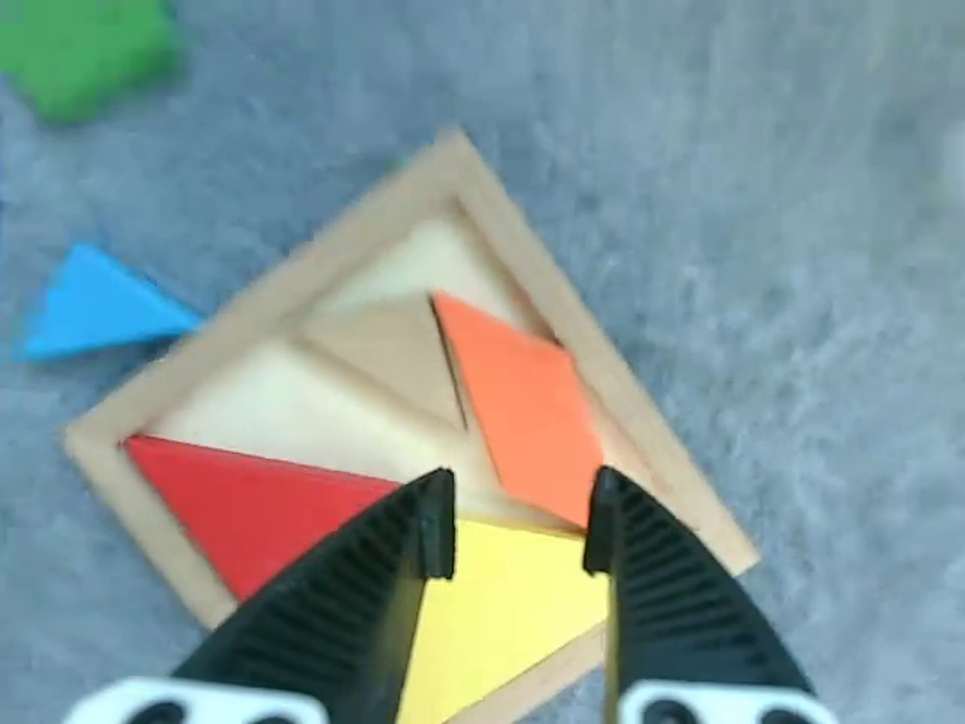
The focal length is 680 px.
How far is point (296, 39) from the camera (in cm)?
16.1
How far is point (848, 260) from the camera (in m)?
0.162
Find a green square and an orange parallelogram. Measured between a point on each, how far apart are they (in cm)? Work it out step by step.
Green square: at (83, 46), depth ~ 15.4 cm
Orange parallelogram: at (528, 398), depth ~ 15.8 cm
Difference across the image ~ 12.9 cm
Depth difference = 15.8 - 15.4 = 0.4 cm
Distance = sqrt(difference across the image**2 + depth difference**2) = sqrt(12.9**2 + 0.4**2) = 12.9 cm
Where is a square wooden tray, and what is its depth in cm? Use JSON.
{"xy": [480, 190], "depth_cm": 15.5}
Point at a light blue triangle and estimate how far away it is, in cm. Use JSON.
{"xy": [98, 302], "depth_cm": 16.0}
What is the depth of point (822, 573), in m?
0.168
